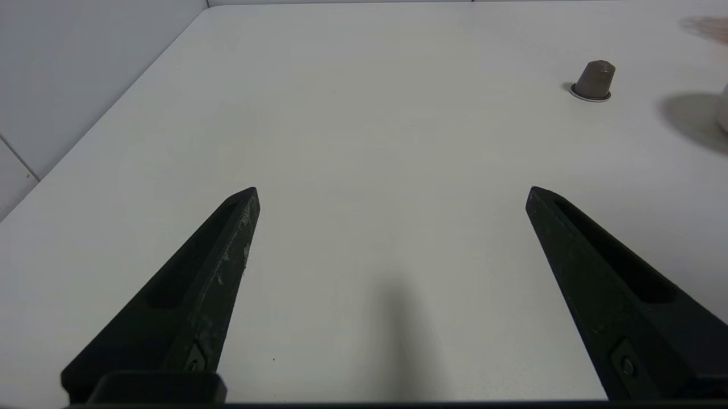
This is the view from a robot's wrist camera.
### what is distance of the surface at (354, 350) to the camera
Around 18.3cm.

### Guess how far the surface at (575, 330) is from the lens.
Maybe 18.7cm.

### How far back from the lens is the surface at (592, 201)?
I'd say 24.9cm.

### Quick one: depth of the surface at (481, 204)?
25.0cm, roughly.

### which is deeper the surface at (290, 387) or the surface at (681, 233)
The surface at (681, 233), I'd say.

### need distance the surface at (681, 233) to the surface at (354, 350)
It's about 21.6cm.

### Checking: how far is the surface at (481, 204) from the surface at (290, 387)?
Looks like 16.4cm.

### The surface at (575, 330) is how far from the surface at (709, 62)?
Just about 39.3cm.

